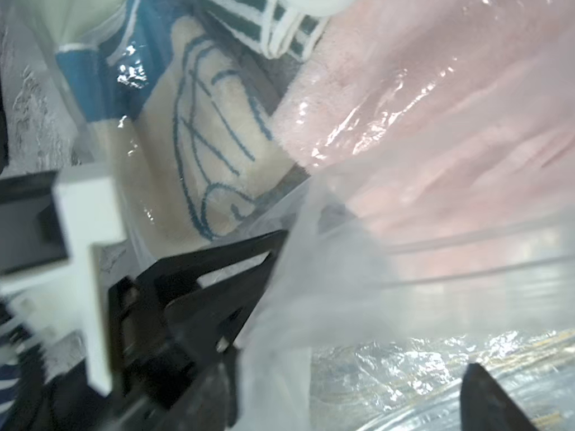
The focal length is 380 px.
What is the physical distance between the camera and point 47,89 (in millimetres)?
482

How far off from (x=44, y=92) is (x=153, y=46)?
256mm

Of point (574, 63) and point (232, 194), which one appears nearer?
point (574, 63)

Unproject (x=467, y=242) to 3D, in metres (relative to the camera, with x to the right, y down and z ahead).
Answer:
(0.109, 0.015, 0.215)

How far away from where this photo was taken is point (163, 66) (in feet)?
1.013

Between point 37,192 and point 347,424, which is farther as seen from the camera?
point 347,424

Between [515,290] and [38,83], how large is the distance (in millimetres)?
548

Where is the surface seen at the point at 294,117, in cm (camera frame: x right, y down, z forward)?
(0.5, -5.9, 23.7)

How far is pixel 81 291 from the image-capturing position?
7.21 inches

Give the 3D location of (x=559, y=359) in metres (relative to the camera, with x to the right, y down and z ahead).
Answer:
(0.155, 0.076, 0.200)

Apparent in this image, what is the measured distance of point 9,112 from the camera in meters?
0.551

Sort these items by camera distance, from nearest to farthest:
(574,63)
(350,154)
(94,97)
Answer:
(574,63) → (350,154) → (94,97)

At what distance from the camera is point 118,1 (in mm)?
330

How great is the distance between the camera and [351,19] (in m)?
0.190

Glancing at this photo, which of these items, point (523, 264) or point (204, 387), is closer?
point (204, 387)

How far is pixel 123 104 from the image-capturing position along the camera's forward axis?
1.141 feet

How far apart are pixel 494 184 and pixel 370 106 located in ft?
0.274

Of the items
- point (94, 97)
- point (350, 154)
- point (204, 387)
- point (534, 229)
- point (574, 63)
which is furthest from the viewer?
point (94, 97)

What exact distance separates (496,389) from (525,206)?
0.149 metres

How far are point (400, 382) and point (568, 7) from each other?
240 mm

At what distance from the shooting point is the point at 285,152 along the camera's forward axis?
0.854 feet

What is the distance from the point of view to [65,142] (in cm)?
48.1

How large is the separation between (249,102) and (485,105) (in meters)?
0.154
